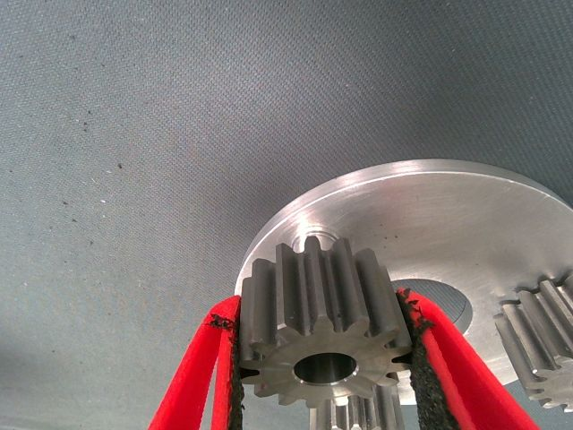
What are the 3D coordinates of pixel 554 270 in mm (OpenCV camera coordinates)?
(92, 21, 119)

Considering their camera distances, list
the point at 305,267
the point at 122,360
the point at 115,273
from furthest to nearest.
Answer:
the point at 122,360 → the point at 115,273 → the point at 305,267

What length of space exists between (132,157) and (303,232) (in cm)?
6.1

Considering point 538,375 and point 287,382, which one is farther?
point 538,375

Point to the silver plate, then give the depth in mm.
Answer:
[421, 216], 108 mm

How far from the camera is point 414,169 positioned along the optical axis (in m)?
0.100

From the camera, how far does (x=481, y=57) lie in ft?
0.289

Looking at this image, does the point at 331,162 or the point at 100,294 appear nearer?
the point at 331,162

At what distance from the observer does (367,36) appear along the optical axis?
0.284 ft

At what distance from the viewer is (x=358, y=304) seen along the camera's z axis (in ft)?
0.249

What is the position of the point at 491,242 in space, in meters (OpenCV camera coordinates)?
(0.067, 0.011, 0.114)

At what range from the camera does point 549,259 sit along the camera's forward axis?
116 millimetres

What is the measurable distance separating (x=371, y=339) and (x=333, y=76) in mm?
68

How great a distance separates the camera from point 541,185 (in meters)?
0.105

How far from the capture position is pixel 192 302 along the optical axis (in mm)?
152

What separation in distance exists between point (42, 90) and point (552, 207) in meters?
0.157

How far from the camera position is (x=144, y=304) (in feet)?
0.506

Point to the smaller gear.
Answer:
[322, 327]

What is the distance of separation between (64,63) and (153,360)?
0.149 metres
